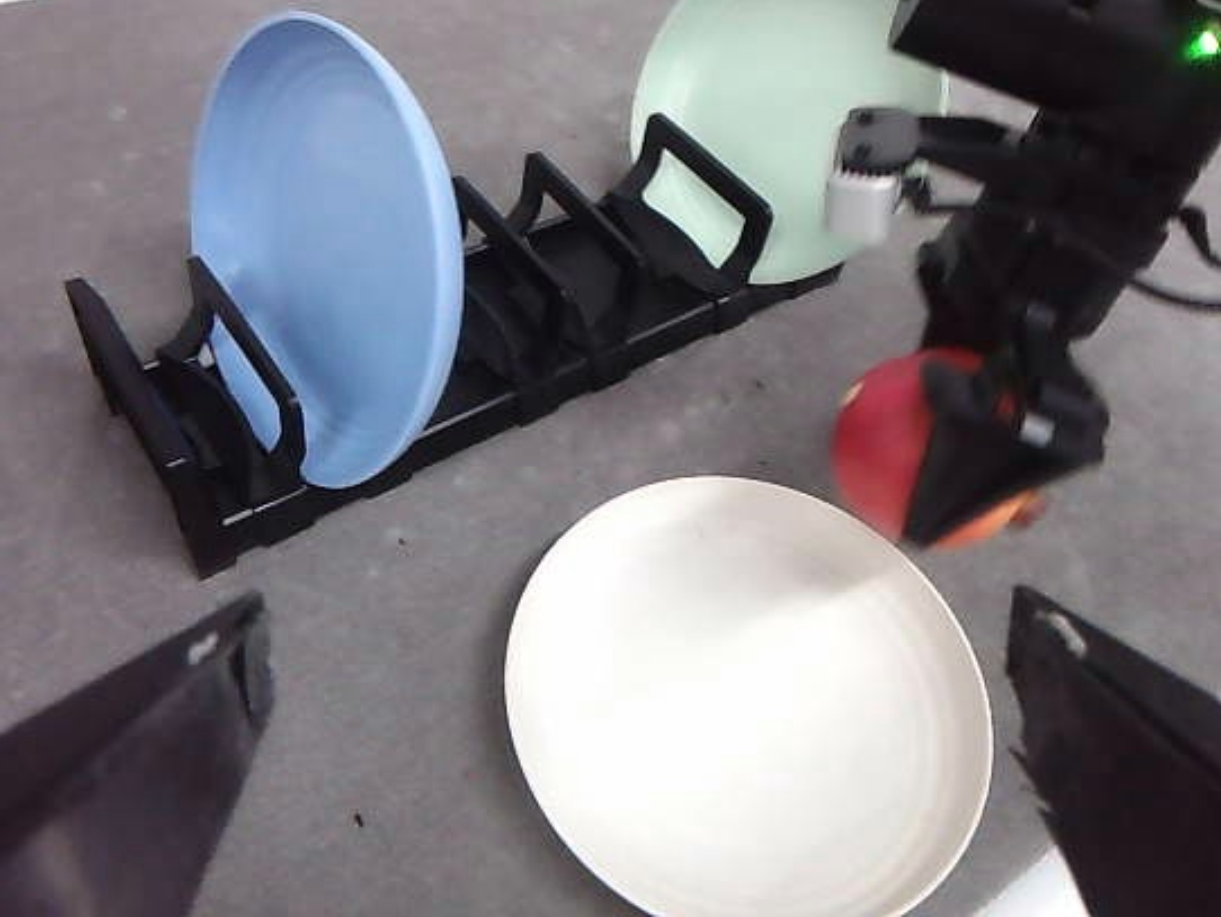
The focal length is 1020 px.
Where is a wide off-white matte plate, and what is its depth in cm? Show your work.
Location: (751, 724)
Opposite edges: (507, 697), (985, 697)
Span in the image = 985 - 507 = 478 px
Physical span ≈ 20.2 cm
Depth = focal length * physical span / span in the image = 1020 * 20.2 / 478 = 43.1 cm
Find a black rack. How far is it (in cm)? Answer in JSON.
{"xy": [564, 314], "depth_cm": 50.1}
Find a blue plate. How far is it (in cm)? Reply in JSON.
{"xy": [325, 212], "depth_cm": 47.1}
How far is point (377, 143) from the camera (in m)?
0.424
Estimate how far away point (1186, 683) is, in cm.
9.8
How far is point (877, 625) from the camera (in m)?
0.469
